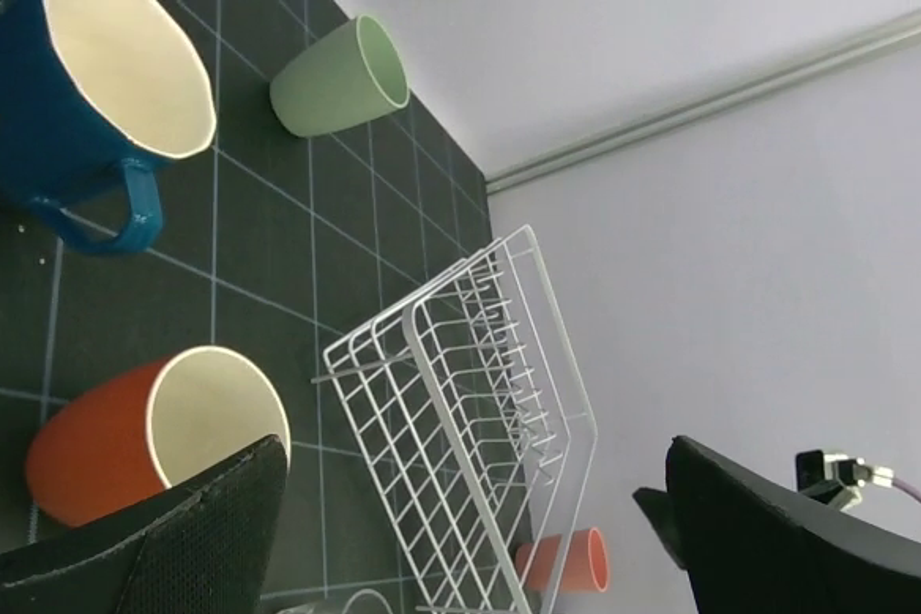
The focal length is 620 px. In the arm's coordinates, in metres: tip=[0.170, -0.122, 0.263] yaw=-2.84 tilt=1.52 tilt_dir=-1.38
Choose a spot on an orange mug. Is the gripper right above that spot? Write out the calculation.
Orange mug: pixel (137, 434)
Where the gripper would land: left of the image
Error right in the image ≈ 0.014 m
Error up in the image ≈ 0.051 m
Image right, in the arm's axes = (cos(yaw), sin(yaw)) = (cos(-2.84), sin(-2.84)) = (-0.955, -0.297)
Image up, in the arm's axes = (-sin(yaw), cos(yaw)) = (0.297, -0.955)
Move = error right · image right + error up · image up = 0.014 · (-0.955, -0.297) + 0.051 · (0.297, -0.955) = (0.002, -0.053) m
Target = tip + move = (0.170, -0.122) + (0.002, -0.053) = (0.172, -0.175) m
Distance to move = √(0.002² + (-0.053)²) = 0.053 m
Lined up (within 0.02 m)? 0.053 ≥ 0.02, so no
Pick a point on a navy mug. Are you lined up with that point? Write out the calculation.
Navy mug: pixel (100, 127)
Where the gripper would land: left of the image
Error right in the image ≈ -0.051 m (measured parallel to the ground, though from here the point appears right of the landing spot)
Error up in the image ≈ 0.158 m
Image right, in the arm's axes = (cos(yaw), sin(yaw)) = (cos(-2.84), sin(-2.84)) = (-0.955, -0.297)
Image up, in the arm's axes = (-sin(yaw), cos(yaw)) = (0.297, -0.955)
Move = error right · image right + error up · image up = -0.051 · (-0.955, -0.297) + 0.158 · (0.297, -0.955) = (0.096, -0.136) m
Target = tip + move = (0.170, -0.122) + (0.096, -0.136) = (0.266, -0.258) m
Distance to move = √(0.096² + (-0.136)²) = 0.166 m
Lined up (within 0.02 m)? 0.166 ≥ 0.02, so no
